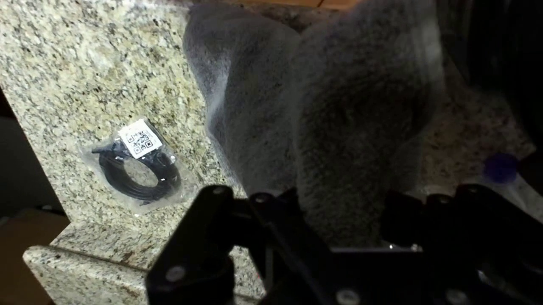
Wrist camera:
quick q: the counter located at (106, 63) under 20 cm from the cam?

Nope.

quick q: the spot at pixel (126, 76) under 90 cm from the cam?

Yep.

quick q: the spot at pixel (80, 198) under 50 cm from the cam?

Nope.

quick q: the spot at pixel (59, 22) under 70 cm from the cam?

Yep.

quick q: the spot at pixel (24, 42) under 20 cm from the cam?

Nope.

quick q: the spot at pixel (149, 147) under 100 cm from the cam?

Yep.

